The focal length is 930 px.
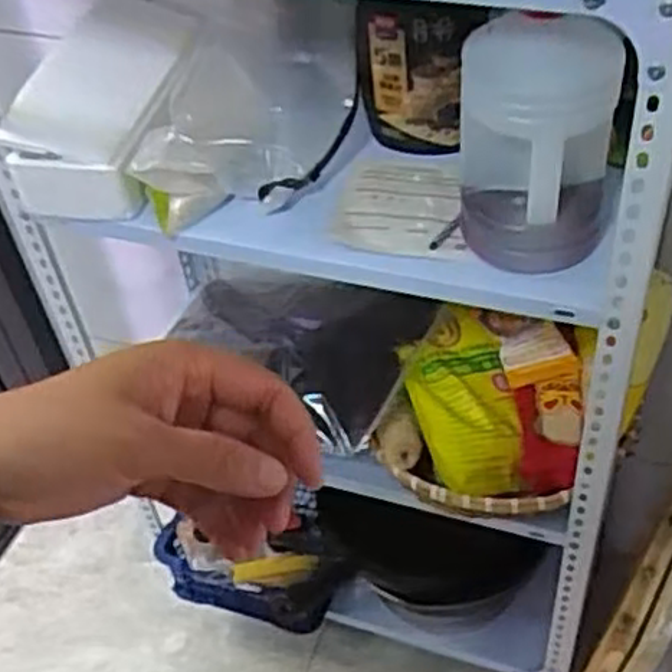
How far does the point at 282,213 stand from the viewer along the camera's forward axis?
978mm

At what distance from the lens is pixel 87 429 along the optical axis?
1.169 feet

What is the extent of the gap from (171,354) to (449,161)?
686mm

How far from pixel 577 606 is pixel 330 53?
0.799m

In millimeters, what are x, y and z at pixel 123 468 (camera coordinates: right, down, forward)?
(-82, 51, 359)

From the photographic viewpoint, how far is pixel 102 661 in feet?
4.956

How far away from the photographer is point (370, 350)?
1199 millimetres

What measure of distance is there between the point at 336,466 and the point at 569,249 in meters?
0.418

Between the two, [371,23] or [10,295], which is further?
[10,295]

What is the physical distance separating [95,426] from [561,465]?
814mm

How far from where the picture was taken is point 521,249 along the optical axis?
880 mm

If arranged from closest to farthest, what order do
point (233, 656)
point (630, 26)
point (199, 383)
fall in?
point (199, 383) < point (630, 26) < point (233, 656)

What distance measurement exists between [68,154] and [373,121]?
1.070 ft

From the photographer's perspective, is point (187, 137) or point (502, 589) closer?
point (187, 137)

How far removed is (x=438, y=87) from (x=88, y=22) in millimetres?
462

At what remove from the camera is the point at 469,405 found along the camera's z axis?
1.116 m

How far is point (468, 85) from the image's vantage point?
0.820 meters

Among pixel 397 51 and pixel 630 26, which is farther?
pixel 397 51

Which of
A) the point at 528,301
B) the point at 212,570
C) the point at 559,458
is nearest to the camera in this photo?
the point at 528,301

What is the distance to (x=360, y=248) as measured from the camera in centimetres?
94.3

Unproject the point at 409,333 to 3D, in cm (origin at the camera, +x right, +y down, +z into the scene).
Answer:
(9.4, -0.3, 117.1)

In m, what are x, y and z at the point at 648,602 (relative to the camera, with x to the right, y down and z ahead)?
(0.345, 0.294, 0.999)

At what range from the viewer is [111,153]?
927 mm
